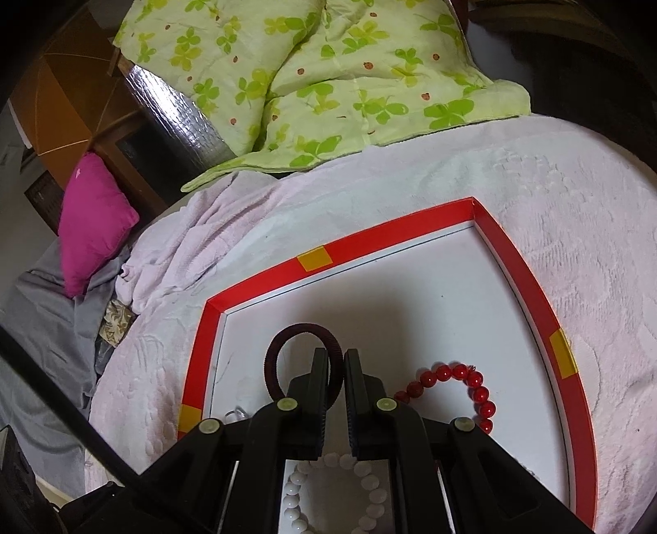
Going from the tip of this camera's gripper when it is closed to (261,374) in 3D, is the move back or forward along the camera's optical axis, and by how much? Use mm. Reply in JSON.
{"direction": "forward", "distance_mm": 60}

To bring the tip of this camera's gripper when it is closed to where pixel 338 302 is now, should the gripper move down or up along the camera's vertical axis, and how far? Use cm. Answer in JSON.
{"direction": "up", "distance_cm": 2.7}

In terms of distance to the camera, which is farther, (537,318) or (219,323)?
(219,323)

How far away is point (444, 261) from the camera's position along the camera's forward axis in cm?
17.2

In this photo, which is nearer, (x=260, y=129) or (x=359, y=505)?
(x=359, y=505)

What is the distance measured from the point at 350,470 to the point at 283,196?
387mm

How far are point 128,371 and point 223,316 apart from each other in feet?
0.922

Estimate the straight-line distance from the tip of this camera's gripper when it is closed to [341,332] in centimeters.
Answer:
5.0

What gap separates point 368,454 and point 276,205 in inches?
15.28

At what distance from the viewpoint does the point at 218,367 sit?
0.711ft

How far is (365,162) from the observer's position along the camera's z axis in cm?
34.5

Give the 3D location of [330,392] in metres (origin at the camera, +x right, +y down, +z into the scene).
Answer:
(-0.001, 0.051, 0.118)

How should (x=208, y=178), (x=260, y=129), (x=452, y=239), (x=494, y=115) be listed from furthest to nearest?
(x=260, y=129) > (x=208, y=178) > (x=494, y=115) > (x=452, y=239)

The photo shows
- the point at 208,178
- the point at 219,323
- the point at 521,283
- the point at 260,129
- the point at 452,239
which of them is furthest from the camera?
the point at 260,129

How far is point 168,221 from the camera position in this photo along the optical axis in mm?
444

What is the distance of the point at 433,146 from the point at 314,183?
192 millimetres

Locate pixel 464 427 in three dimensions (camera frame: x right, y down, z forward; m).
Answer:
(0.042, 0.045, 0.065)

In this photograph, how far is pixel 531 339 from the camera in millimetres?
115

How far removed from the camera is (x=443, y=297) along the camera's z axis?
0.158 m

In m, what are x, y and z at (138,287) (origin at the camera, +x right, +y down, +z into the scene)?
(-0.426, -0.005, 0.432)

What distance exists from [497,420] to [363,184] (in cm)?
29.5

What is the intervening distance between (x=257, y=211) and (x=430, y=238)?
30.4 centimetres

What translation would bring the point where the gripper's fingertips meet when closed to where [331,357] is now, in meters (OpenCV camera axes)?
(-0.002, -0.001, -0.002)

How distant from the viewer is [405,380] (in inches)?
5.47

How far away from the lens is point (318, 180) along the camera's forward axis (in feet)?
1.219

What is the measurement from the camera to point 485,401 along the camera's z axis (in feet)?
0.347

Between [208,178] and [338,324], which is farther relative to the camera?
[208,178]
